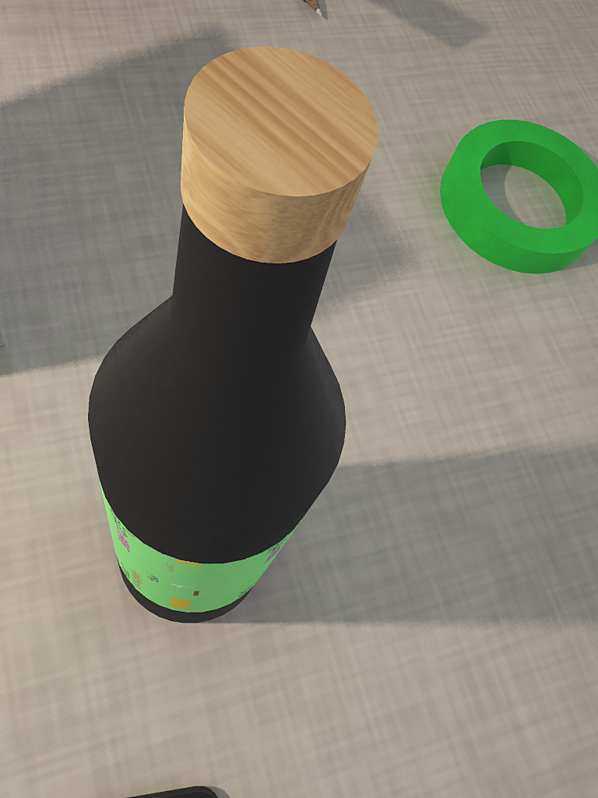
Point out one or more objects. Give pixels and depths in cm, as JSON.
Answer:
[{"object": "bottle", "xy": [231, 348], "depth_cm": 14.7}]

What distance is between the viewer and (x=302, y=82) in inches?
4.51

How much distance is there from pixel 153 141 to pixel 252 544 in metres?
0.357

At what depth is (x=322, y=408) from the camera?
0.191m

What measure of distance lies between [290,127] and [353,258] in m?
0.372

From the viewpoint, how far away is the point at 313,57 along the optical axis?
11.7 cm

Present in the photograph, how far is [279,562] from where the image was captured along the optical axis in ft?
1.267

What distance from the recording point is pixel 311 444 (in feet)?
0.628

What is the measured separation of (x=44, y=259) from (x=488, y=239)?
284 millimetres

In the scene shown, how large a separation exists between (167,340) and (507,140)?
425mm

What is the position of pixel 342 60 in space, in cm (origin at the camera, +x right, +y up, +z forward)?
(3.3, 25.7, 55.0)

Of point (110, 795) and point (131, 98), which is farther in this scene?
point (131, 98)

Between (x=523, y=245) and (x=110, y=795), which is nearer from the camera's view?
(x=110, y=795)

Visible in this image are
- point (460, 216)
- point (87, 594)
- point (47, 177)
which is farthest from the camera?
point (460, 216)

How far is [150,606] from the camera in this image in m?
0.347

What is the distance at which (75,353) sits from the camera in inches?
16.29

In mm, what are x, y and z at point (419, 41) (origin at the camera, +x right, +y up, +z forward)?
(96, 283, 574)

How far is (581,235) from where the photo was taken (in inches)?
19.23
